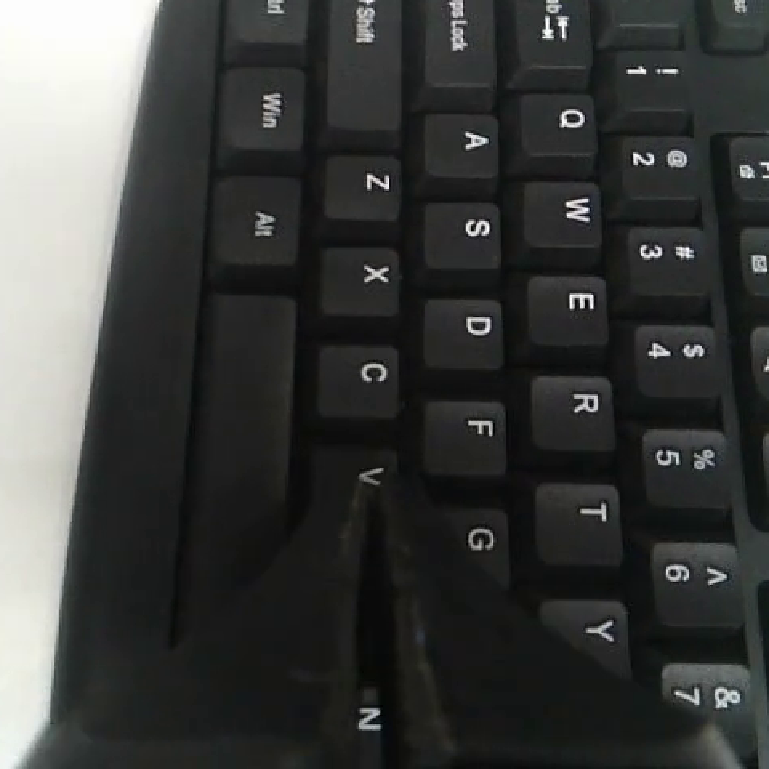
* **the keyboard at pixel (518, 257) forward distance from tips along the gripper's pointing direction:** 4.2 centimeters.
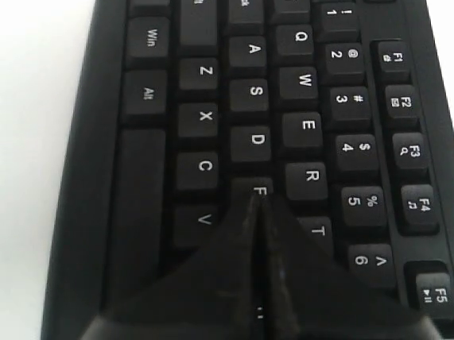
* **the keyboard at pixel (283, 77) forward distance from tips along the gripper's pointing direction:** 4.6 centimeters.
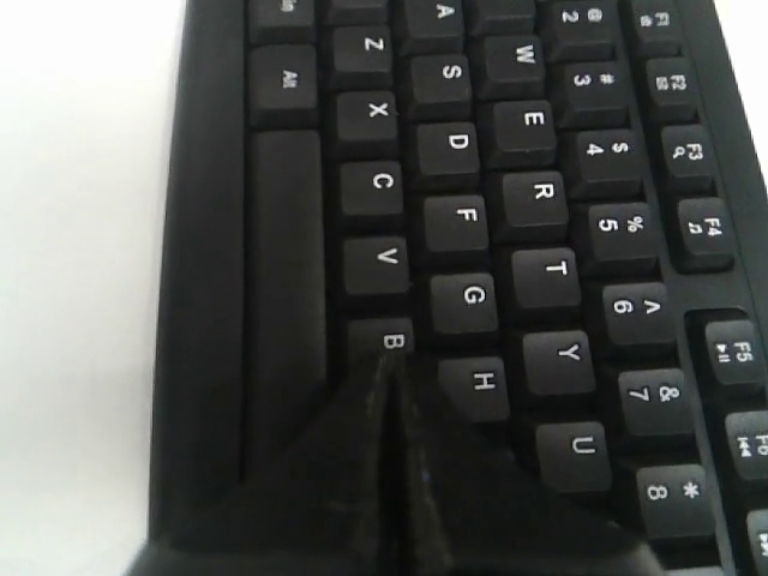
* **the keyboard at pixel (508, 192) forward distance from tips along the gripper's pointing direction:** 3.3 centimeters.
